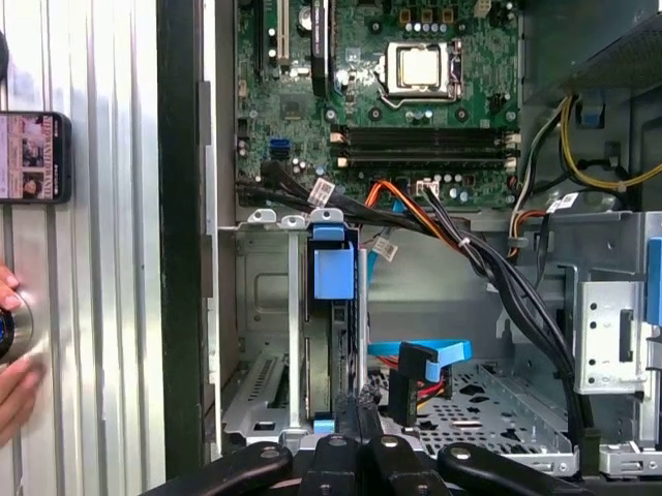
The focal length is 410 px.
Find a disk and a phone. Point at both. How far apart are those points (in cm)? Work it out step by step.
Disk: at (333, 274), depth ≈ 21.8 cm
Phone: at (31, 155), depth ≈ 35.4 cm
Gap across the image ≈ 28.0 cm
Depth gap = 35.4 − 21.8 = 13.6 cm
Distance = √(gap across the image² + depth gap²) = √(28.0² + 13.6²) = 31.1 cm
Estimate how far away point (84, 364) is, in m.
0.377
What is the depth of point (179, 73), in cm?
19.5
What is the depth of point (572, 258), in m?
0.279
